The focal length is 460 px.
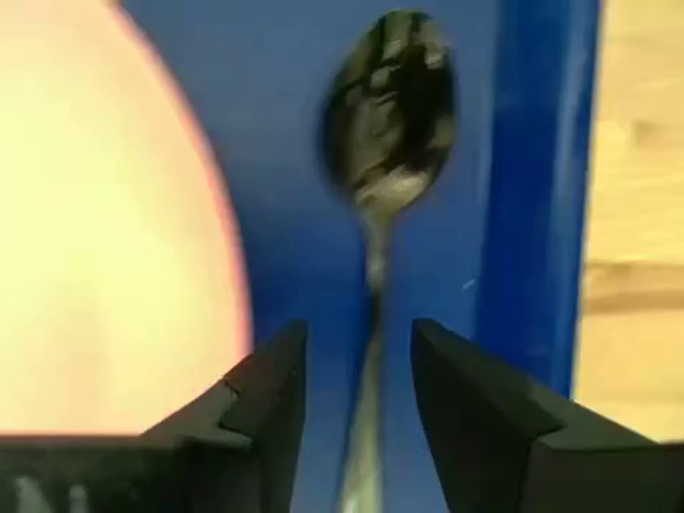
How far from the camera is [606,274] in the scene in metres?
0.151

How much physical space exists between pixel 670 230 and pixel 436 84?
0.094 metres

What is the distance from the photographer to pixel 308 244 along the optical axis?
0.135 metres

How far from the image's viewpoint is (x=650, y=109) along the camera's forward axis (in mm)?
149

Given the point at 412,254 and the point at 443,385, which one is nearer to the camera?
the point at 443,385

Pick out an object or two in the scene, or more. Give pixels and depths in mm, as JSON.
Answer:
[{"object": "dark spoon", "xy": [391, 116], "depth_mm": 122}, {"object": "plate", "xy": [34, 214], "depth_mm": 122}]

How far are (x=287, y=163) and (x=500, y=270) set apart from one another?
0.069m

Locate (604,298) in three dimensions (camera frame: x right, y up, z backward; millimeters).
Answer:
(84, -14, -151)

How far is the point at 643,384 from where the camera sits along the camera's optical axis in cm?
15.5

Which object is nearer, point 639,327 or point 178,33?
point 178,33

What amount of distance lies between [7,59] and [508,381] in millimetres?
140

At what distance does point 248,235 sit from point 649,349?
0.135 m

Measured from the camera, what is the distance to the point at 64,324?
12.4 centimetres

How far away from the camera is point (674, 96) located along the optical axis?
15.0 centimetres

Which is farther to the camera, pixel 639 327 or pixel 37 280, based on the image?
pixel 639 327

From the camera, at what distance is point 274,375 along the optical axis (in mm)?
71

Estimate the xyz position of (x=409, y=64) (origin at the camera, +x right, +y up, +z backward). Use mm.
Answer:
(17, 50, -120)

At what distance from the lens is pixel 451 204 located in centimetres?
13.9
